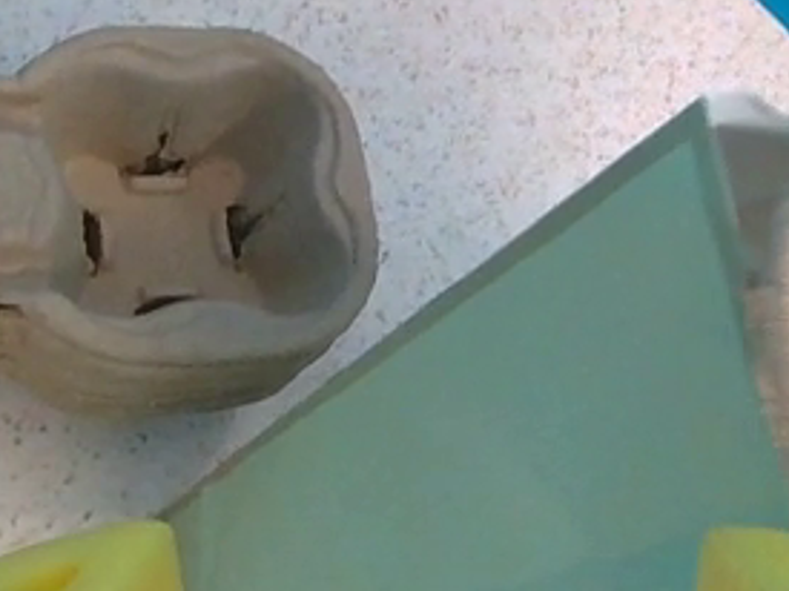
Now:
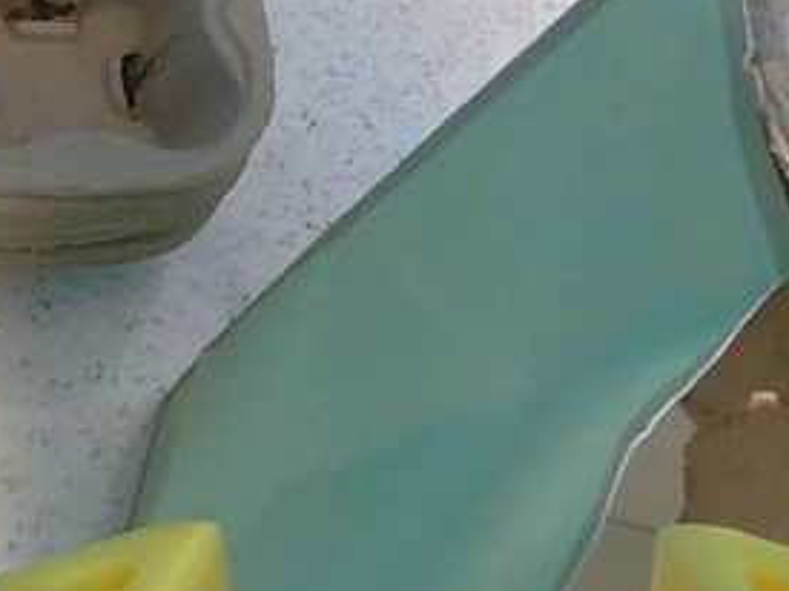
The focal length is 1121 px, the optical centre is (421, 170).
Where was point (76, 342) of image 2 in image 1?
[170, 474]
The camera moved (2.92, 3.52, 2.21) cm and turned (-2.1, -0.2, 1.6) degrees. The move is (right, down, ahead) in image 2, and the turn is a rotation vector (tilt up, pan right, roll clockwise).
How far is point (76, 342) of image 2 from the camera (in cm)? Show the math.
In image 1: (170, 474)
Lens distortion: small
With the camera's turn undone = (170, 474) rotated by (2.1, 0.2, -1.6) degrees = (184, 437)
Shift in x = 184 - 76 = 108 px
Pixels from centre = 184 - 421 = -237 px
Depth = (focal length × move right - pixels from centre × move ahead) / shift = (1121 × 2.92 - (-237) × 2.21) / 108 = (3273.32 - (-523.77)) / 108 = 3797.09 / 108 = 35.2 cm
